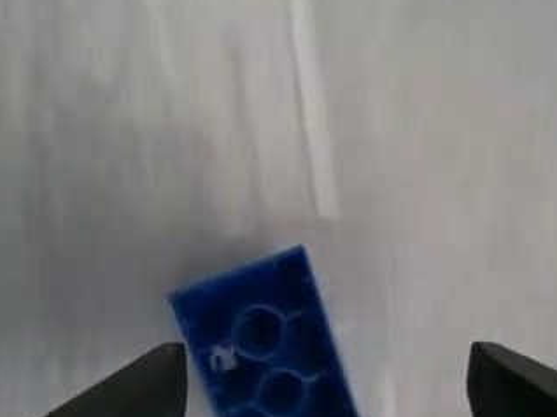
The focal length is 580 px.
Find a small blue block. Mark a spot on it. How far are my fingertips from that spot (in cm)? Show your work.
Where the fingertips would meet: at (324, 374), depth ~ 10.9 cm
Small blue block: at (268, 361), depth ~ 13.6 cm
Forward = object depth - fingertip depth = 13.6 - 10.9 = 2.7 cm
Right of the fingertips ~ -1.1 cm
Down from the fingertips ~ 0.2 cm
Straight-line distance = sqrt(forward**2 + right**2 + down**2) = sqrt(2.7**2 + (-1.1)**2 + 0.2**2) = 2.9 cm
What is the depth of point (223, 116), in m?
0.147
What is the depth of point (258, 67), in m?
0.147
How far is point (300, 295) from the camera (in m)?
0.138
